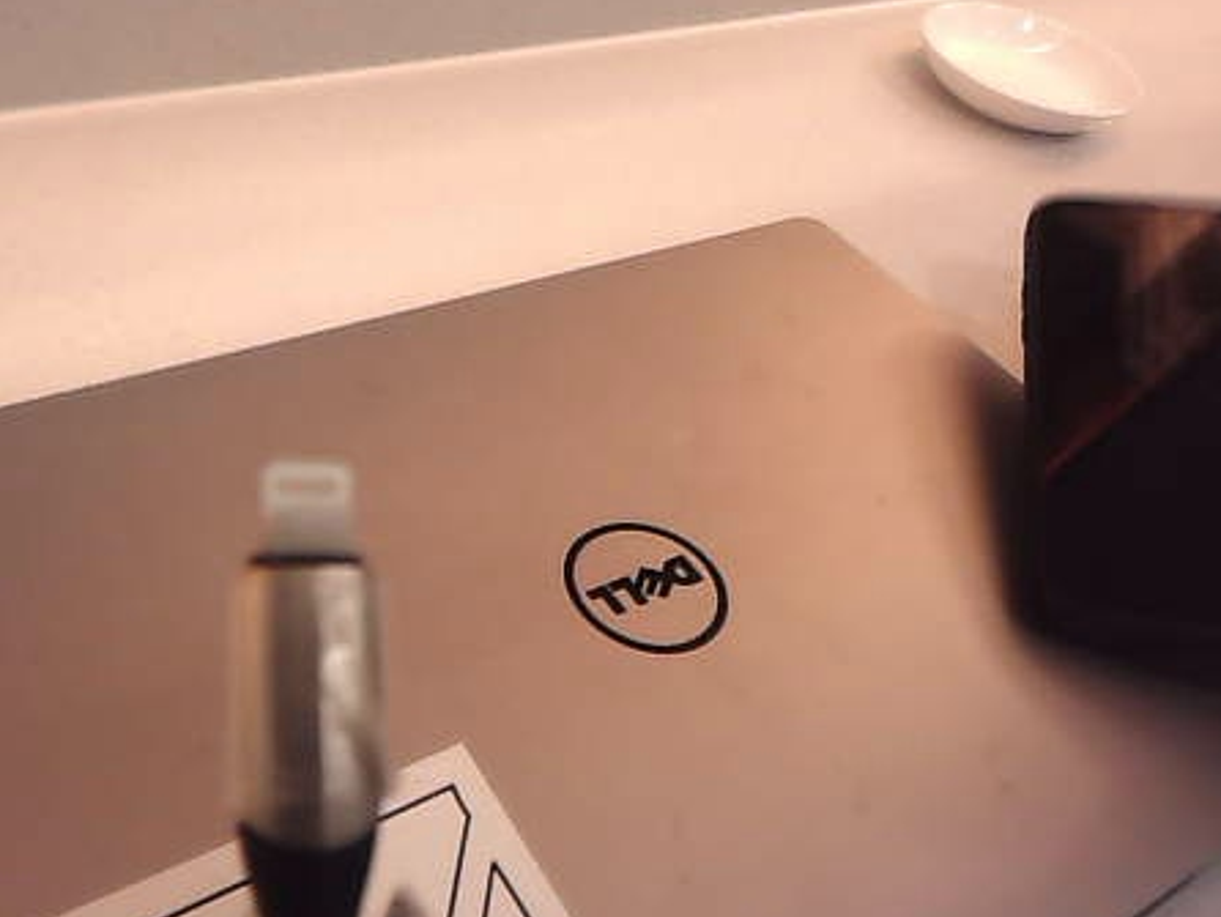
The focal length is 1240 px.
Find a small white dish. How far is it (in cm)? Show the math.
Position in the image: (1014, 64)
Opposite edges: (924, 36), (1134, 106)
Span in pixels = √((1134 − 924)² + (106 − 36)²) = 221 px
Physical span ≈ 9.6 cm
Distance from the camera = focal length × physical span ÷ span in pixels = 1240 × 9.6 ÷ 221 = 53.9 cm
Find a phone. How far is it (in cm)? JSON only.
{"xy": [1184, 515], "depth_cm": 32.0}
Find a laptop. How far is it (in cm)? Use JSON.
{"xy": [685, 494], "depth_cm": 32.5}
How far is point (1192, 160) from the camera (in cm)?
56.6
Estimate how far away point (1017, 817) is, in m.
0.270
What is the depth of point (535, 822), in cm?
25.0
